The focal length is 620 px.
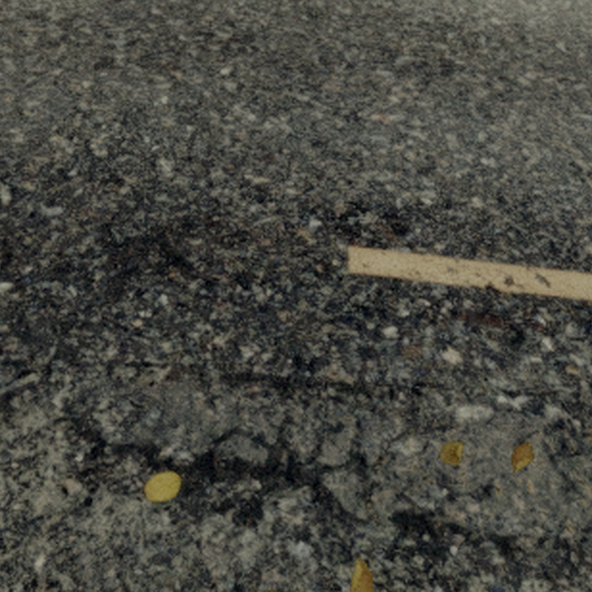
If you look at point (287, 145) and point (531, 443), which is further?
point (287, 145)

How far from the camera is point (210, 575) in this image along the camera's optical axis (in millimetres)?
2680

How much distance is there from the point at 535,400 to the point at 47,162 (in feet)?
9.69

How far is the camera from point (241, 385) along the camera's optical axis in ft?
10.0

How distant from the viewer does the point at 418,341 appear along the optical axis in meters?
3.30

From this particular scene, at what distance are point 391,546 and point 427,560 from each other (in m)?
0.15

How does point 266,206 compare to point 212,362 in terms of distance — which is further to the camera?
point 266,206

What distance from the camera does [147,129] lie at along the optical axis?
3.77 metres

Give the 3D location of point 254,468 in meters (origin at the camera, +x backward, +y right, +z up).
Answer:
(-2.89, -0.20, -0.71)

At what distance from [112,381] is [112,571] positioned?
2.49ft

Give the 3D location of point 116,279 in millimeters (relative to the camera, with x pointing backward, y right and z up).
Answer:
(-3217, -953, 103)

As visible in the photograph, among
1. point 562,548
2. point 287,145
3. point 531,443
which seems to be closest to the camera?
point 562,548

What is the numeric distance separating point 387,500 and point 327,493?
258 millimetres

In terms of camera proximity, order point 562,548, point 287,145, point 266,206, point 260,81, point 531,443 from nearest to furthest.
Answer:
point 562,548, point 531,443, point 266,206, point 287,145, point 260,81

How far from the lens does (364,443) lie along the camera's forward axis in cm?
301

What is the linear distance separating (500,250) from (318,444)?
158 centimetres

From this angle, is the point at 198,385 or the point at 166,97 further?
the point at 166,97

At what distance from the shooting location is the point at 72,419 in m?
2.86

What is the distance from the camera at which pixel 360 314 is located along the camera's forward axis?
332cm

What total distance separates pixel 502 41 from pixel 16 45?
3788 mm

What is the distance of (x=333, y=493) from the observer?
289cm

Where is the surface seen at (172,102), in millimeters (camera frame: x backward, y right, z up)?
(-3927, -843, 1307)

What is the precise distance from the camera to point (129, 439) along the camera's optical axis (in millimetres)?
2864
